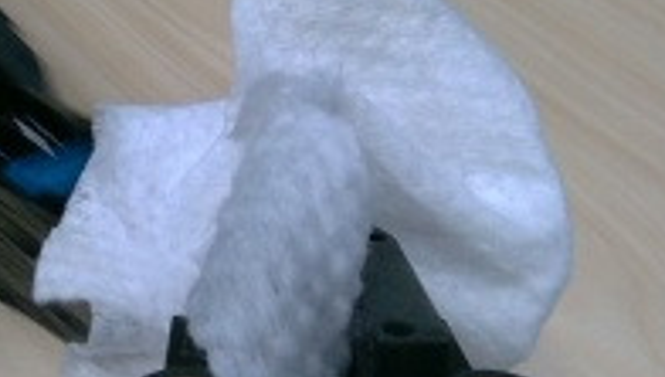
Q1. Between the crumpled white wipe at column 391, row 134 and the point at column 653, row 239, how far is it?
(A) 19.5cm
(B) 9.5cm
(C) 13.6cm
(D) 6.6cm
A1. (C)

Q2. Which would the camera see as farther away: the point at column 639, row 28 or the crumpled white wipe at column 391, row 134?
(A) the crumpled white wipe at column 391, row 134
(B) the point at column 639, row 28
A2. (B)

Q3. Please estimate how far the point at column 279, row 205 lies from the point at column 639, row 28.
(A) 21.8cm
(B) 10.4cm
A3. (A)

Q4. camera to the point at column 656, row 246 distance pls
(A) 14.6cm
(B) 10.3cm
(C) 20.8cm
A4. (C)

